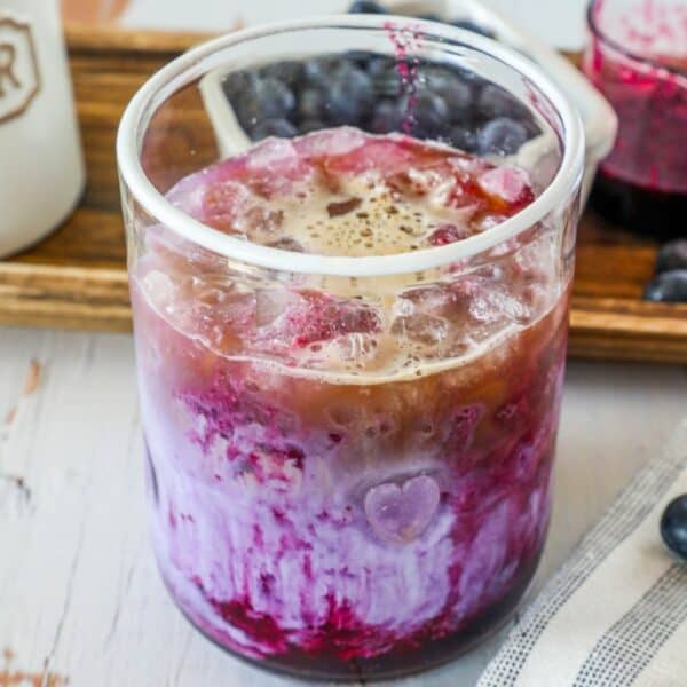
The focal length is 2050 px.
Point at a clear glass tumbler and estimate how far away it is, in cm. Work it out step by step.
Pixel: (347, 346)
Opposite edges: (347, 676), (352, 16)
Size in pixels = √((352 - 347)² + (676 - 16)²) = 660 px
True size ≈ 12.5 cm
Depth = focal length × true size / size in pixels = 2050 × 12.5 / 660 = 38.8 cm
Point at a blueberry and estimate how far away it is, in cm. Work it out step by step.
Pixel: (349, 95)
Opposite edges: (346, 123), (354, 66)
Size in pixels = √((354 - 346)² + (123 - 66)²) = 58 px
True size ≈ 1.2 cm
Depth = focal length × true size / size in pixels = 2050 × 1.2 / 58 = 42.4 cm
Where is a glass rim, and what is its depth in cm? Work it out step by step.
Pixel: (342, 262)
Opposite edges: (119, 156), (583, 159)
Size in pixels = √((583 - 119)² + (159 - 156)²) = 464 px
True size ≈ 8.3 cm
Depth = focal length × true size / size in pixels = 2050 × 8.3 / 464 = 36.7 cm
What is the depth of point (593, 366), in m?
0.509
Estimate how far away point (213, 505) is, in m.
0.391
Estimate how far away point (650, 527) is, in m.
0.435
